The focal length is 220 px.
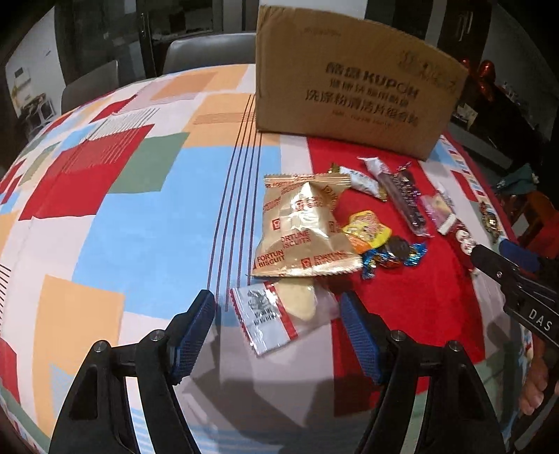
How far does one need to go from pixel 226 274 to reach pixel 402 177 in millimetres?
186

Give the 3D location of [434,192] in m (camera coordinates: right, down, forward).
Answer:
(0.186, -0.053, 0.200)

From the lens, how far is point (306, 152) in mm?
212

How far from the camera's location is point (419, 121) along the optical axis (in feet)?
0.59

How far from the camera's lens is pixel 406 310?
128 mm

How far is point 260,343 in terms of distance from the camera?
11.2cm

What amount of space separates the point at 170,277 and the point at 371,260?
13.8cm

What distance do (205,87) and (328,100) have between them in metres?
0.29

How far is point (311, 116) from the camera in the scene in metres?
0.20

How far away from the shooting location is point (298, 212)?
0.415 feet

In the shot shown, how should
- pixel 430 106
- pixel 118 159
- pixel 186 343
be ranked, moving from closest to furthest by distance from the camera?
pixel 186 343 < pixel 430 106 < pixel 118 159

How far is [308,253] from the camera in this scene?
123mm

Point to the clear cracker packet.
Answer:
(276,316)

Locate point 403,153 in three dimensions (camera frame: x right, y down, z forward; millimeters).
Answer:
(163, -108, 228)

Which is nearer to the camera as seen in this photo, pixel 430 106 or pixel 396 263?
pixel 396 263

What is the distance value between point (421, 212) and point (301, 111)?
16.1cm

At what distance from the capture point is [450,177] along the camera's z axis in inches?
8.77
